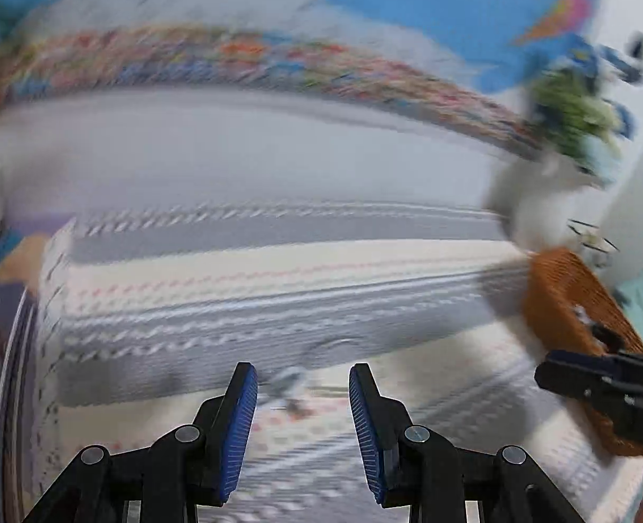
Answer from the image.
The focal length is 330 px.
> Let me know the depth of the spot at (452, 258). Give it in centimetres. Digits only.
37.3
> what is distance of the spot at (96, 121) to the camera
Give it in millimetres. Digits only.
227
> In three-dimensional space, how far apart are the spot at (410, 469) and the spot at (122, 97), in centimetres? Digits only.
32.1
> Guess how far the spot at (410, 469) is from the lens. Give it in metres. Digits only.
0.063
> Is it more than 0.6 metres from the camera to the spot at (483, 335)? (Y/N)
N.
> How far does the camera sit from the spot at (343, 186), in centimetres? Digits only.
37.8
